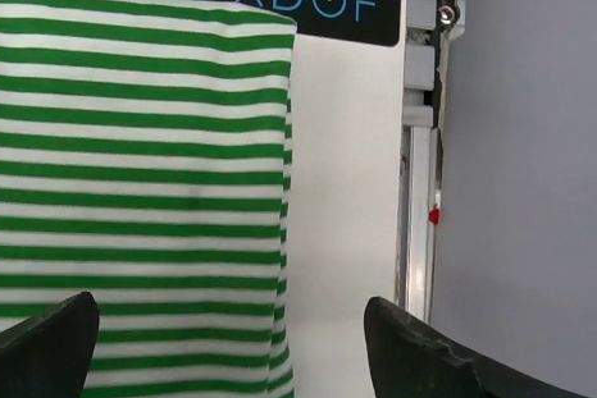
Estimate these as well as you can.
* **required lateral move for the black label at pixel (345, 1):** right
* **the striped cloth at pixel (51, 140) lateral displacement from the gripper axis (centimetres; use signs: + is right):** -6.5
* **remaining stroke from the fingertips to the black label at pixel (345, 1) (centimetres):** 14.7
* **approach-axis distance from the gripper tips to the striped cloth at pixel (51, 140) (centimetres):** 6.3
